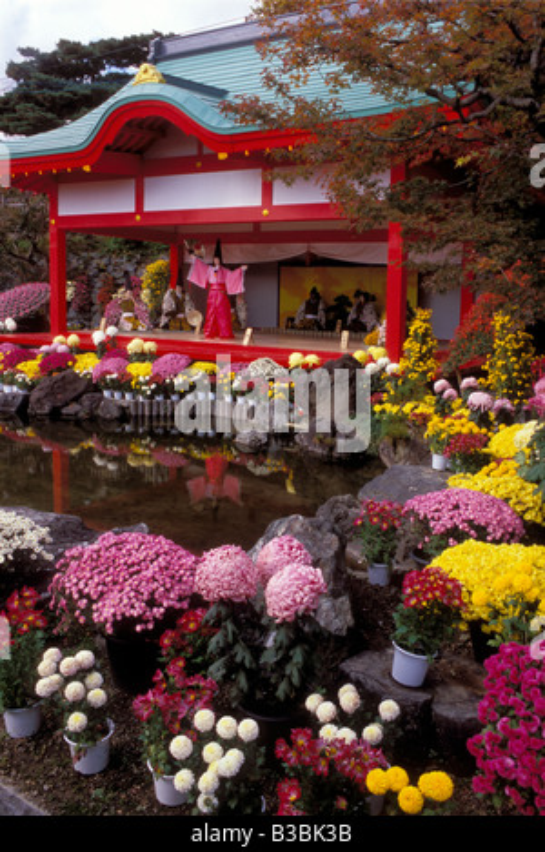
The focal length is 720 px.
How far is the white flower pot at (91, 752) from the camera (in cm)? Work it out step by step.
Edge pixels: (64, 740), (114, 724)
Actual size ≈ 23.5 cm
Size in pixels = √((114 − 64)² + (740 − 724)²) = 52 px
Distance = focal length × actual size ÷ size in pixels = 720 × 23.5 ÷ 52 = 325.4 cm
